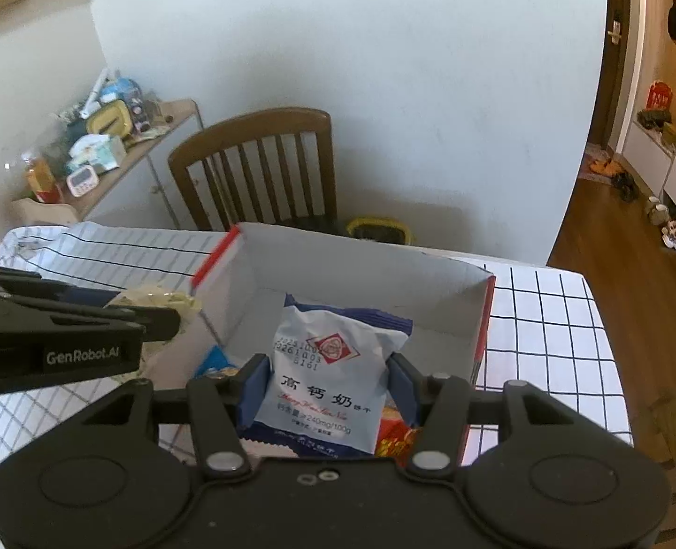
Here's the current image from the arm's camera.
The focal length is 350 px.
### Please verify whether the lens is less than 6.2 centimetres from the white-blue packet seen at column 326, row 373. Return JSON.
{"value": false}

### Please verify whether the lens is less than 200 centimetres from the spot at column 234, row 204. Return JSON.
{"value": true}

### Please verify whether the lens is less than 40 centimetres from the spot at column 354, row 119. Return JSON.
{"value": false}

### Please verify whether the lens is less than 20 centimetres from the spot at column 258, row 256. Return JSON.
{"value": false}

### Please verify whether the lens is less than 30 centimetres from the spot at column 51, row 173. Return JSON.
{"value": false}

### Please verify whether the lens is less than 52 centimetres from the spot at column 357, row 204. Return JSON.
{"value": false}

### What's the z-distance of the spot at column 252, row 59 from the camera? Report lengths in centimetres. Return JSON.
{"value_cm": 89.0}

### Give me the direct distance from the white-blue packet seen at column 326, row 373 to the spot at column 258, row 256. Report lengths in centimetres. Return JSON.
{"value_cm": 29.1}

